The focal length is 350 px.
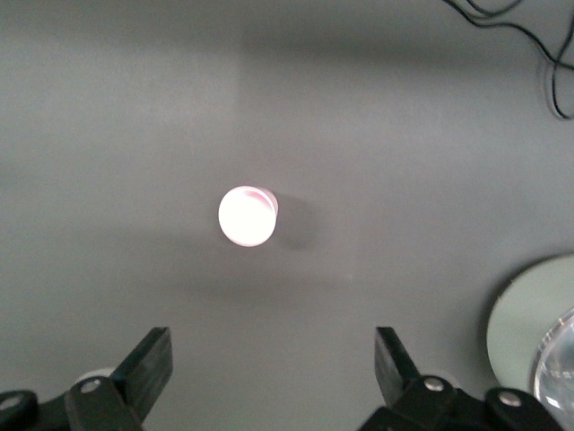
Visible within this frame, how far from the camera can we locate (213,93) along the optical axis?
0.52 metres

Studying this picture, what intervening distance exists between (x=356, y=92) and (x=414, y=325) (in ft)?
1.19

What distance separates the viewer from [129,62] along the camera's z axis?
0.53m

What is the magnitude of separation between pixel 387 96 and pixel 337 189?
0.15 metres

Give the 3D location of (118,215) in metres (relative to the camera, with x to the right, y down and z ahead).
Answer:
(-0.280, -0.003, 0.567)

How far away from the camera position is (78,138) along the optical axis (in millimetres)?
554

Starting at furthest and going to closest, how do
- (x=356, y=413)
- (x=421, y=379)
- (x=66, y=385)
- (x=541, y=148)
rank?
(x=66, y=385) → (x=356, y=413) → (x=541, y=148) → (x=421, y=379)

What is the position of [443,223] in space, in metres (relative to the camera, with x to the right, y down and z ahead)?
(0.226, 0.009, 0.507)

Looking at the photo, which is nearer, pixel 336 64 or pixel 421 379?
pixel 421 379

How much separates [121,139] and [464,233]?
0.54m

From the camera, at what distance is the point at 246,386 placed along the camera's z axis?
1.929 ft

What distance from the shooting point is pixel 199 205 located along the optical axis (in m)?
0.55

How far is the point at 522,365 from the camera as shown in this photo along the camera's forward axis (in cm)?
42.0

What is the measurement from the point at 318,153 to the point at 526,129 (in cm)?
28.7

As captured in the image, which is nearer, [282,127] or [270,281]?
[282,127]

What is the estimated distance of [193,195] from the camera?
54.6 centimetres

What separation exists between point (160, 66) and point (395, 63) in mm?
345

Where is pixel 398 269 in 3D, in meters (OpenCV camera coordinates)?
(0.166, 0.080, 0.526)

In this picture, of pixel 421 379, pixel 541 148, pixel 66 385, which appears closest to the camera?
pixel 421 379

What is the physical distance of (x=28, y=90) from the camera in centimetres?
55.2

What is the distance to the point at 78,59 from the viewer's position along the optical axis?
534 millimetres

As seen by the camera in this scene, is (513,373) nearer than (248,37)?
Yes

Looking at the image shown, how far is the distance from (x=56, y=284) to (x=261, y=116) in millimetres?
462
